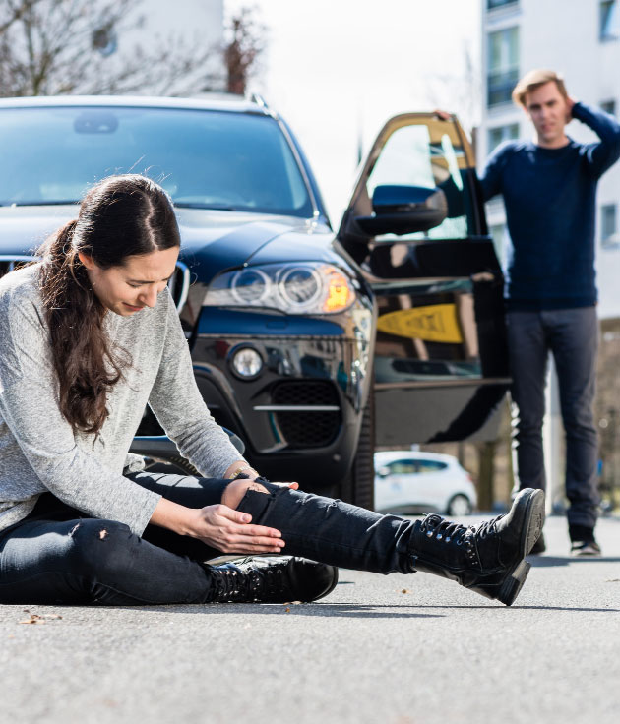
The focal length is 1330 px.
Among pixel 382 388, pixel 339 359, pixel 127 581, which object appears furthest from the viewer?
pixel 382 388

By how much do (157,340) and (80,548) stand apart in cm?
76

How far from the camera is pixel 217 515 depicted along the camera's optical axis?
354 centimetres

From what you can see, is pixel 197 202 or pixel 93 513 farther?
pixel 197 202

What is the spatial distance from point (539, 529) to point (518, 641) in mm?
797

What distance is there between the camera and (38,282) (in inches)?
142

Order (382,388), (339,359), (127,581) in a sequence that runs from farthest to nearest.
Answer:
(382,388)
(339,359)
(127,581)

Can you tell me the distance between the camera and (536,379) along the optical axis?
6156mm

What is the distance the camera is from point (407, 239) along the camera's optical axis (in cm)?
559

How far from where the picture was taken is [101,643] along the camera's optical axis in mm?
2643

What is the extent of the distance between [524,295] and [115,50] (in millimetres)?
17784

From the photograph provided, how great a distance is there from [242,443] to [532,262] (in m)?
2.37

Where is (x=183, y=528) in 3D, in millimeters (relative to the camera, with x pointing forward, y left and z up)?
(3586, 340, -448)

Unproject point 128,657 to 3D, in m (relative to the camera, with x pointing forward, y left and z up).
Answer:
(2.47, 0.34, -0.55)

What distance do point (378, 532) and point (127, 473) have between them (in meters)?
0.82

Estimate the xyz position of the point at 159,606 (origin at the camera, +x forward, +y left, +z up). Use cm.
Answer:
(347, 39, -64)

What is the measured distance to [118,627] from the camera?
9.61 feet

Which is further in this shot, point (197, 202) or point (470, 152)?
point (470, 152)

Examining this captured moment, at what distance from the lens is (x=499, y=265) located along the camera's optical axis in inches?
237

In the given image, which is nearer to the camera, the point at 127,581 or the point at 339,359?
the point at 127,581

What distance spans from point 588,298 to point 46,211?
2.66 m

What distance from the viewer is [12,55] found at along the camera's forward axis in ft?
60.4

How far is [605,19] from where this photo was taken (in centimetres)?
3244
